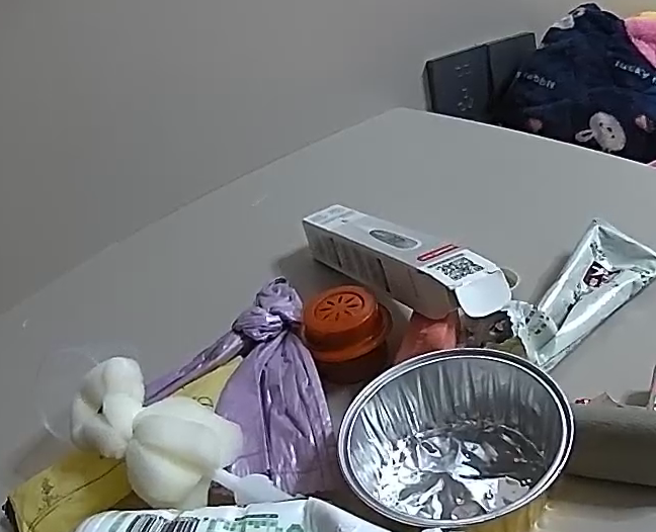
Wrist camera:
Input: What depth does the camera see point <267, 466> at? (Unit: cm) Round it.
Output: 24
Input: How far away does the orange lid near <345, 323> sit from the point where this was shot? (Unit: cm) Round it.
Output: 28
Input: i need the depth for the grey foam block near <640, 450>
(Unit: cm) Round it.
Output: 19
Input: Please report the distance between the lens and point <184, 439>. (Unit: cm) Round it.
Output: 23
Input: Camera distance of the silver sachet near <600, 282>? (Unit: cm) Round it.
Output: 29
